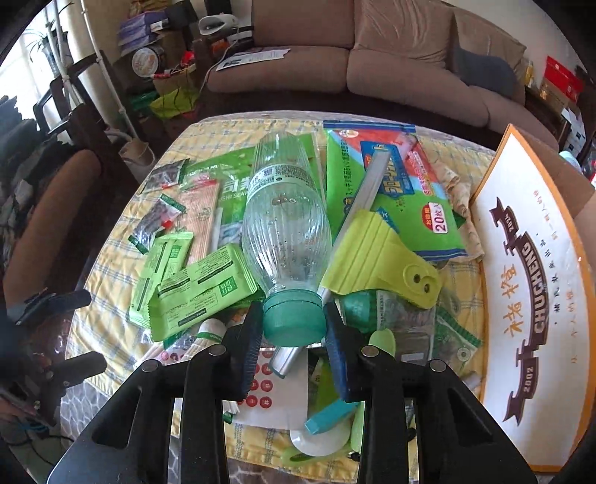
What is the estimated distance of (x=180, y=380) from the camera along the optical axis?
2.51 inches

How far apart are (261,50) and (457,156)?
1.08m

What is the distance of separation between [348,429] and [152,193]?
1.354 feet

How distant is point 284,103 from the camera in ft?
2.73

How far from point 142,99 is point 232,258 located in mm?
1550

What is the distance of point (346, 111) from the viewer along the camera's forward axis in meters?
0.80

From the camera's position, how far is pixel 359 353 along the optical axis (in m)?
0.08

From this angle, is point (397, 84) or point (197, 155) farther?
point (397, 84)

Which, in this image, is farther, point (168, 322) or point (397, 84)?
point (397, 84)

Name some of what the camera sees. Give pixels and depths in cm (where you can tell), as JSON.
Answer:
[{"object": "brown sofa", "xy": [391, 63], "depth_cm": 68.9}, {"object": "clear ribbed plastic bottle", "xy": [284, 227]}]

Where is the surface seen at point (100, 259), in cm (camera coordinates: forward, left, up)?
(27.0, 30.5, -1.9)

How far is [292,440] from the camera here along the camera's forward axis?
0.14 m

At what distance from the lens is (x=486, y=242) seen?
21.0 centimetres

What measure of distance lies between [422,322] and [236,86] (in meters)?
1.01

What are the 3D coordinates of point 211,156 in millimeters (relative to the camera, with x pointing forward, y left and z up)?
(363, 143, 160)

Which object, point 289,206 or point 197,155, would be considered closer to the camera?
point 289,206

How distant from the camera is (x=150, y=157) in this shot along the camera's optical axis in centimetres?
93.2

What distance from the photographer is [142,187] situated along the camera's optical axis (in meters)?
0.35
